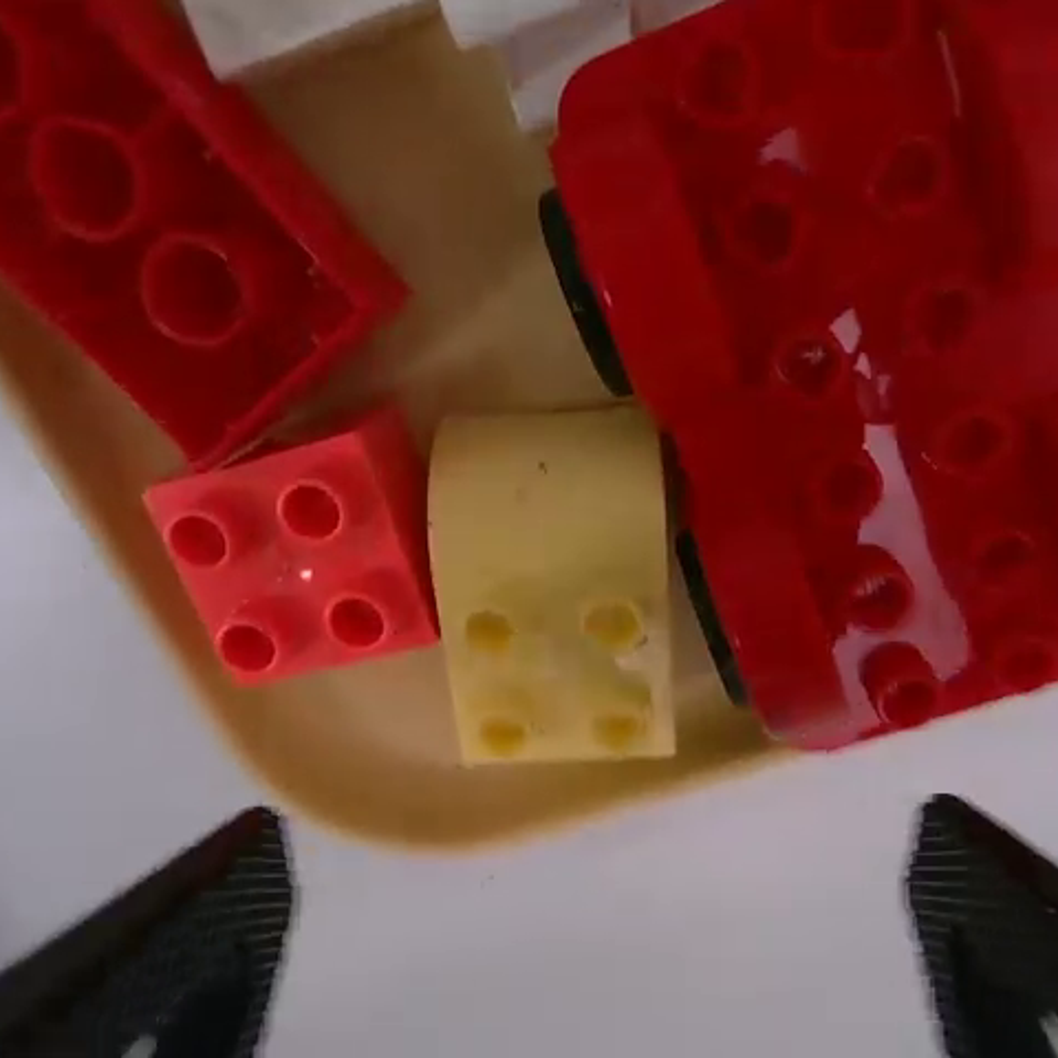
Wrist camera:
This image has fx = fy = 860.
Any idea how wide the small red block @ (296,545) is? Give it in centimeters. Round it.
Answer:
4 centimeters or so.
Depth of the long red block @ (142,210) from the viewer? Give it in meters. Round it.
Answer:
It's 0.10 meters away.
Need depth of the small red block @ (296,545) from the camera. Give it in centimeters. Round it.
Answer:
That's 12 centimeters.
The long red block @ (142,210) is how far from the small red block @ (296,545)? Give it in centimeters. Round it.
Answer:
About 5 centimeters.
